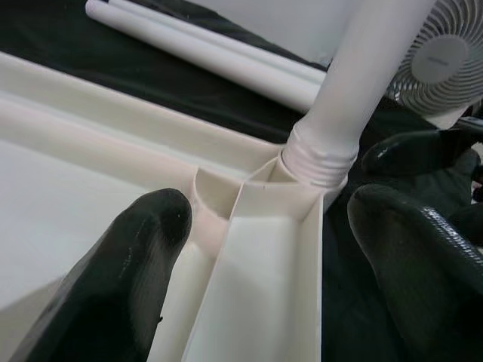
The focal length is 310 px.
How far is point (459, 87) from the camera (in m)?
0.483
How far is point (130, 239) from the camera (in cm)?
6.6
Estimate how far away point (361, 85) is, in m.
0.173
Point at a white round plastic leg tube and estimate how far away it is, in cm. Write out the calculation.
Position in the image: (319, 154)
Edges: (328, 71), (380, 97)
Apparent size = sqrt((380 - 328)^2 + (97 - 71)^2) = 58 px
Actual size: about 3.4 cm
Depth = focal length * actual size / apparent size = 310 * 3.4 / 58 = 18.2 cm
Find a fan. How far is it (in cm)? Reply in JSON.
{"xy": [438, 78], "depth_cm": 48.1}
